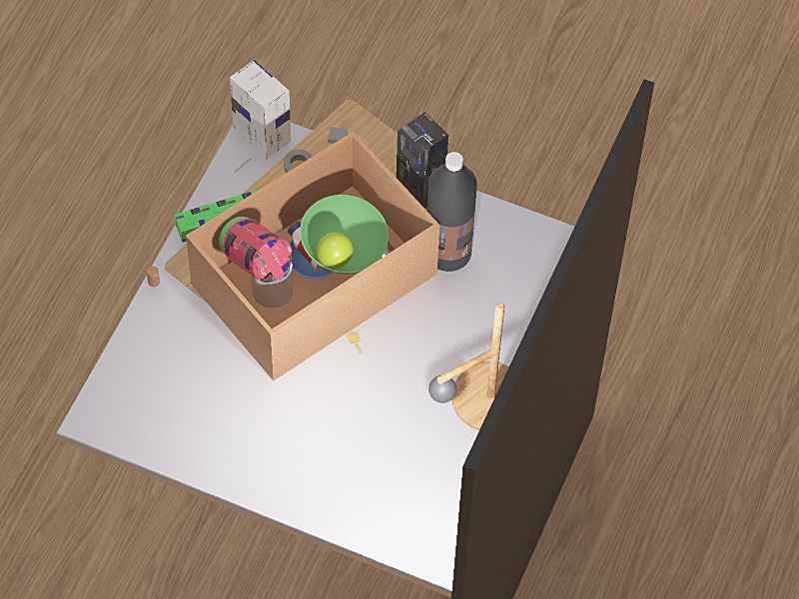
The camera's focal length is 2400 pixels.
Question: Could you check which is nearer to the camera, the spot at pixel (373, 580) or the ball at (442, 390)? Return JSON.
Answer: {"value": "ball at (442, 390)"}

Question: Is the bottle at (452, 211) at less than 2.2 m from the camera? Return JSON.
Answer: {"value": false}

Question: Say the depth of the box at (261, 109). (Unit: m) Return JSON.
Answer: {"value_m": 4.51}

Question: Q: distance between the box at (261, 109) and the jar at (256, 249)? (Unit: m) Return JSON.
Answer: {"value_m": 0.34}

